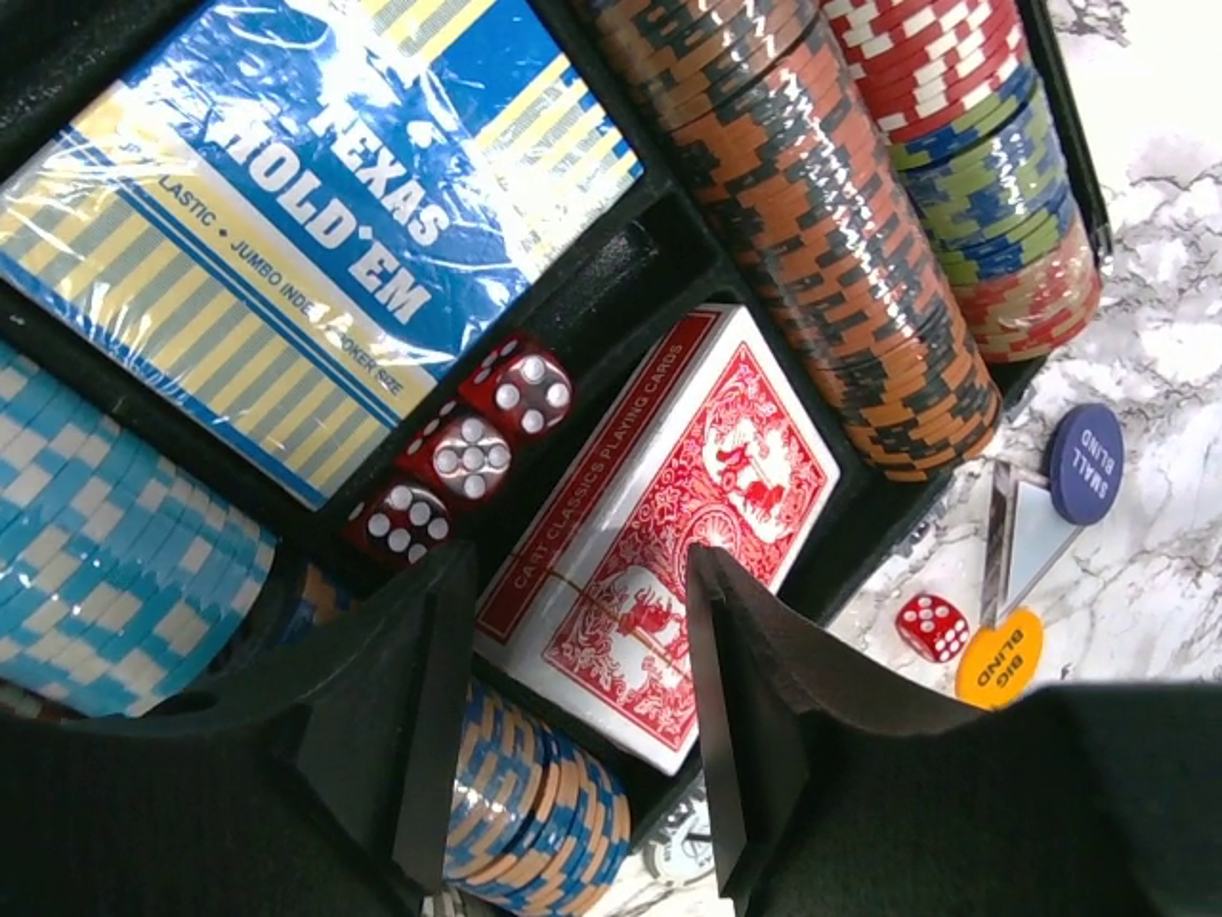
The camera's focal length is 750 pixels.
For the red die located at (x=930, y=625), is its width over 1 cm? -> yes
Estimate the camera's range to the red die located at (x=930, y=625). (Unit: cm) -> 26.1
